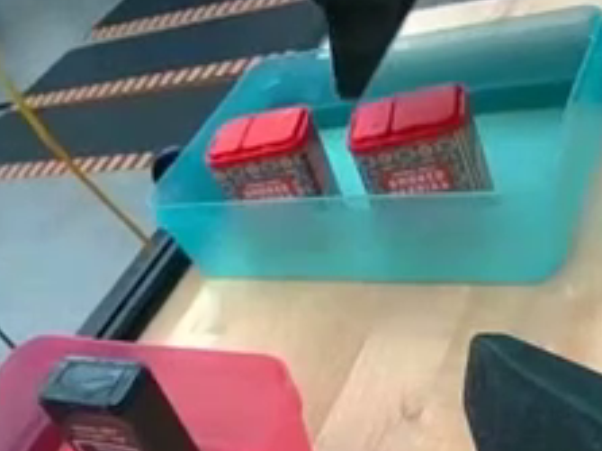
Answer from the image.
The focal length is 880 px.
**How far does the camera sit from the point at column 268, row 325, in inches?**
About 21.0 inches

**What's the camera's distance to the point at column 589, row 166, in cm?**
About 53.1 centimeters

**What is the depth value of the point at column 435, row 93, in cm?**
About 51.8 centimeters

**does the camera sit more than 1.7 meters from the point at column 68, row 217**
Yes

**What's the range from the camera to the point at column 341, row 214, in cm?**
About 51.1 centimeters

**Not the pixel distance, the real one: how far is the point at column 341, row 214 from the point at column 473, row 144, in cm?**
About 8.3 centimeters

